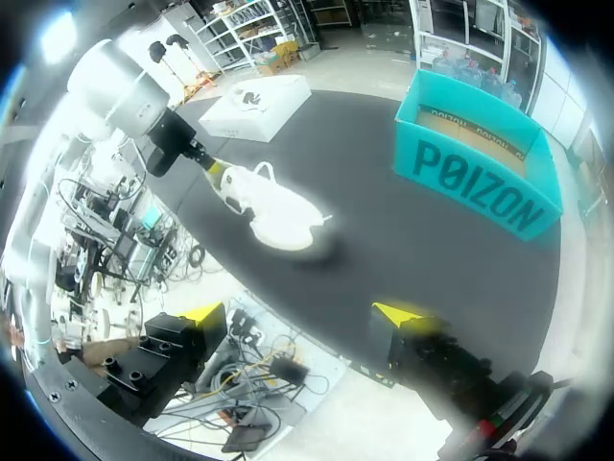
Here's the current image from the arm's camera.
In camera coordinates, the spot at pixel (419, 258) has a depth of 0.343 m.
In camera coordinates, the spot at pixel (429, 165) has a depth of 0.328 m.
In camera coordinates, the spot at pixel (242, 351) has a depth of 1.014 m.
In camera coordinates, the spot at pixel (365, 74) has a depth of 1.851 m.
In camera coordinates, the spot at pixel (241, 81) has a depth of 2.862 m.
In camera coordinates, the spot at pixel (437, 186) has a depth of 0.357 m.
